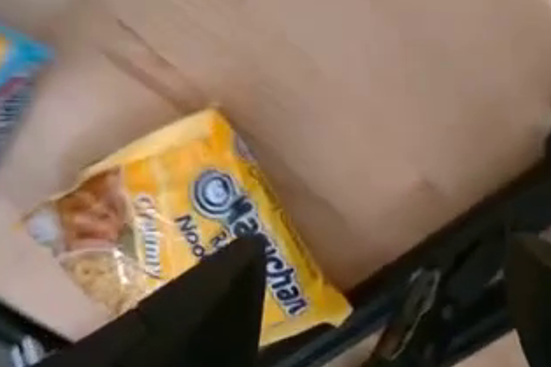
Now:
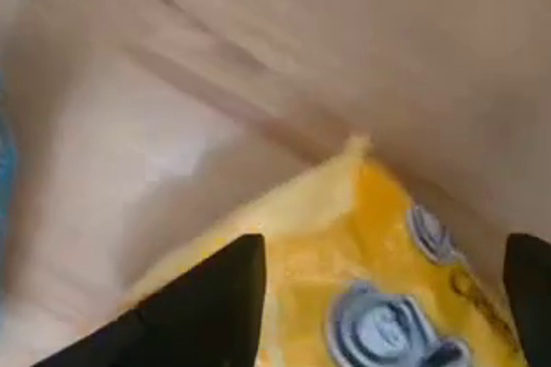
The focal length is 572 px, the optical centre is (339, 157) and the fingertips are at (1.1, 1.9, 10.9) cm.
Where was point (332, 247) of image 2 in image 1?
[196, 152]
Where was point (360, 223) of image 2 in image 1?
[211, 142]
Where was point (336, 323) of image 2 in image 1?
[195, 186]
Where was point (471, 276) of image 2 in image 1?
[257, 168]
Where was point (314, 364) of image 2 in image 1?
[182, 205]
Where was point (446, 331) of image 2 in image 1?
[245, 193]
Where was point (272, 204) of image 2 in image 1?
[169, 130]
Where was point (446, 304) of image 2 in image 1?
[246, 181]
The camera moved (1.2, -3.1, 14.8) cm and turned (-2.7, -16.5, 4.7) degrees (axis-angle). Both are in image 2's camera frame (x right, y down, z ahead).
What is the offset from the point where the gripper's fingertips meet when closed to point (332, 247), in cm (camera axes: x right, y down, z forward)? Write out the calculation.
Match in image 1: (196, 152)
Lens distortion: small
Corrected for the turn = (196, 152) rotated by (2.7, 16.5, -4.7) degrees = (362, 130)
Disparity in y = 130 - 247 = -117 px
Pixels from centre = 130 - 157 = -27 px
Depth = (focal length * move down - pixels from centre * move ahead) / disparity = (572 * (-3.1) - (-27) * 14.8) / (-117) = (-1773.2 - (-399.6)) / (-117) = -1373.6 / (-117) = 11.7 cm
Right of the camera = (x - centre x) * depth / focal length = (332 - 339) * 11.7 / 572 = -0.1 cm
Down from the camera = (y - centre y) * depth / focal length = (247 - 157) * 11.7 / 572 = 1.8 cm
From the fingertips = (right, down, depth) - fingertips = (-0.1, 1.8, 11.7) - (1.1, 1.9, 10.9) = (-1.2, -0.1, 0.8) cm
Between the fingers? maybe
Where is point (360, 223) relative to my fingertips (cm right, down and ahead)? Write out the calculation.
Match in image 1: (211, 142)
Lens distortion: small
Corrected for the turn = (211, 142) rotated by (2.7, 16.5, -4.7) degrees = (376, 119)
Disparity in y = 119 - 223 = -104 px
Pixels from centre = 119 - 157 = -38 px
Depth = (focal length * move down - pixels from centre * move ahead) / disparity = (572 * (-3.1) - (-38) * 14.8) / (-104) = (-1773.2 - (-562.4)) / (-104) = -1210.8 / (-104) = 11.6 cm
Right of the camera = (x - centre x) * depth / focal length = (360 - 339) * 11.6 / 572 = 0.4 cm
Down from the camera = (y - centre y) * depth / focal length = (223 - 157) * 11.6 / 572 = 1.3 cm
From the fingertips = (right, down, depth) - fingertips = (0.4, 1.3, 11.6) - (1.1, 1.9, 10.9) = (-0.7, -0.6, 0.7) cm
Between the fingers? maybe
